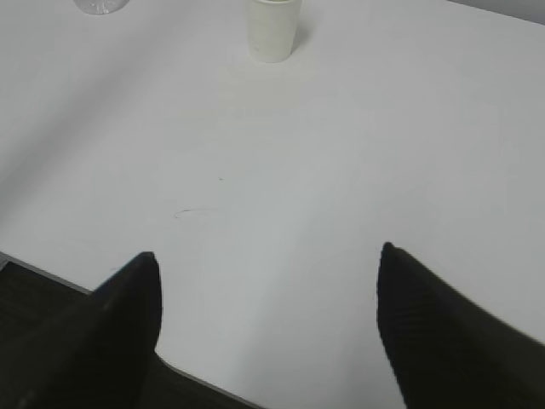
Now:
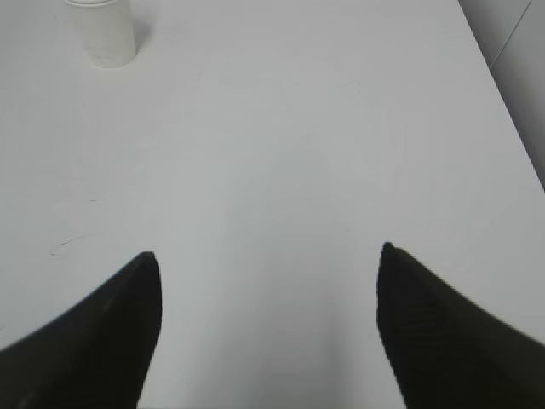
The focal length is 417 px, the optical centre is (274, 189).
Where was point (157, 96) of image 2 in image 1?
[299, 98]
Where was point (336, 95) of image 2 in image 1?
[483, 138]
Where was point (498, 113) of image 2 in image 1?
out of view
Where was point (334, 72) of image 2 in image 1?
[486, 114]
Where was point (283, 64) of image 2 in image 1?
[432, 93]
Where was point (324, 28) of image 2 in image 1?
[487, 66]
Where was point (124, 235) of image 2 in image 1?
[239, 219]
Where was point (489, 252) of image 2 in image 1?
out of view
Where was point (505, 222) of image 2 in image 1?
out of view
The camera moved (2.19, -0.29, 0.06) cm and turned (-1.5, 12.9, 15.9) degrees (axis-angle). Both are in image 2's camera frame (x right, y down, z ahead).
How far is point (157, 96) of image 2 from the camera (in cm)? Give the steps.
Same point in image 1: (299, 98)
Lens distortion: small
With the camera's turn undone = (299, 98) rotated by (1.5, -12.9, -15.9) degrees = (177, 94)
Disparity in x = 177 − 157 = 20 px
Pixels from centre = 177 − 274 = -97 px
Depth = (focal length × move right − pixels from centre × move ahead) / disparity = (417 × 2.19 − (-97) × 0.06) / 20 = (913.23 − (-5.82)) / 20 = 919.05 / 20 = 46.0 cm
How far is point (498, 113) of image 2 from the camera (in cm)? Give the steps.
Same point in image 1: out of view, so can't triangulate
Depth ≈ 47.8 cm
